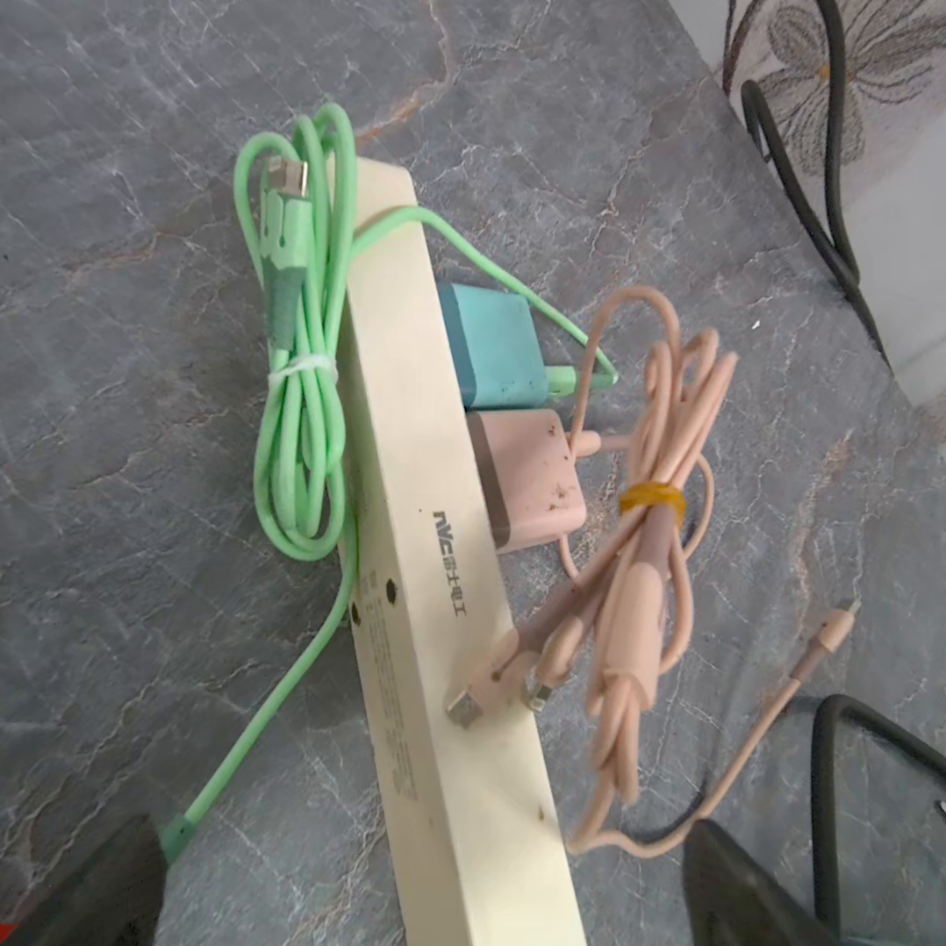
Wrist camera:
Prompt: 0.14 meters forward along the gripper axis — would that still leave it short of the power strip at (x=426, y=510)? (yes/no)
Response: No

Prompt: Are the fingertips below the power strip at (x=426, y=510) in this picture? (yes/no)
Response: Yes

